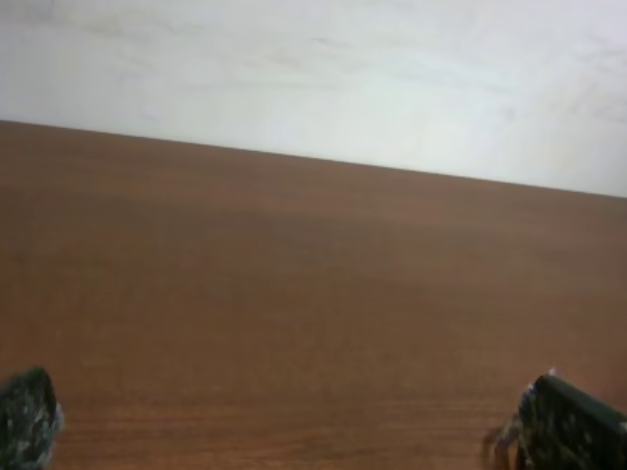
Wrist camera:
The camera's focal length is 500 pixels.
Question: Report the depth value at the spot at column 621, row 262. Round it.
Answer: 57 centimeters

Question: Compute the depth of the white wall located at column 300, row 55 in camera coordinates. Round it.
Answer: 57 centimeters

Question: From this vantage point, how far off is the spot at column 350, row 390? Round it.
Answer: 33 centimeters

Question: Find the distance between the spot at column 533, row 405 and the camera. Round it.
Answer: 10 centimeters

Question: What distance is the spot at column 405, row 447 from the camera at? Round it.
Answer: 30 centimeters

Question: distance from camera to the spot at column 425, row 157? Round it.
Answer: 67 centimeters

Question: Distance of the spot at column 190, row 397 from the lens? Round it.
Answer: 29 centimeters

